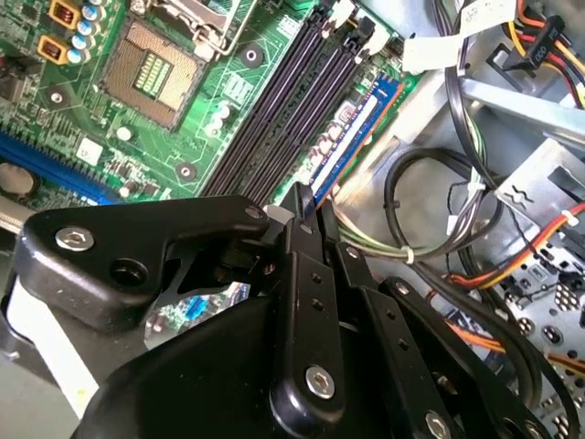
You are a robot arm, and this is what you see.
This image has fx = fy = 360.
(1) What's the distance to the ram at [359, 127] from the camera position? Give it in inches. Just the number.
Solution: 7.8
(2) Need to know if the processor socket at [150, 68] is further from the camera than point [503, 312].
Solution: Nope
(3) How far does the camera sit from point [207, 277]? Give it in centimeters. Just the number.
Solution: 10.3
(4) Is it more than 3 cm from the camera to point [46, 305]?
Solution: Yep
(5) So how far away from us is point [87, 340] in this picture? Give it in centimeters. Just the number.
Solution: 6.4
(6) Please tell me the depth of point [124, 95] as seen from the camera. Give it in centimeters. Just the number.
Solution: 18.9
